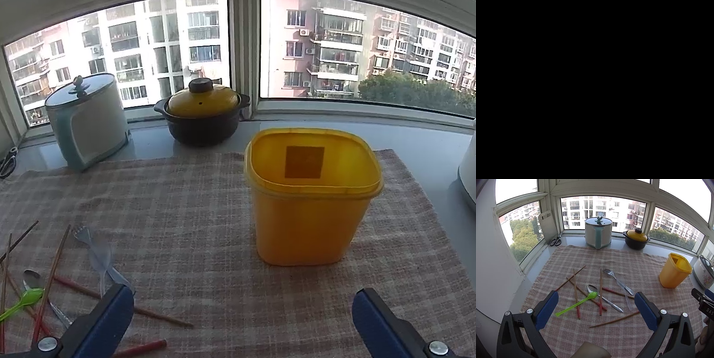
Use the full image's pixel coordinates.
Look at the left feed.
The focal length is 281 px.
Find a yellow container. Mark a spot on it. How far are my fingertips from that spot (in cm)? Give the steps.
Where the fingertips would meet: at (243, 284), depth ≈ 12.9 cm
Yellow container: at (312, 205), depth ≈ 26.3 cm
Forward = object depth - fingertip depth = 26.3 - 12.9 = 13.4 cm
Right of the fingertips ≈ 6.8 cm
Down from the fingertips ≈ -3.8 cm
Straight-line distance = √(forward² + right² + down²) = √(13.4² + 6.8² + (-3.8)²) = 15.5 cm
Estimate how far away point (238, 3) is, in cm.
47.3
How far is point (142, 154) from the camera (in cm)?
55.5
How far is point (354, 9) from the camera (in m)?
0.50
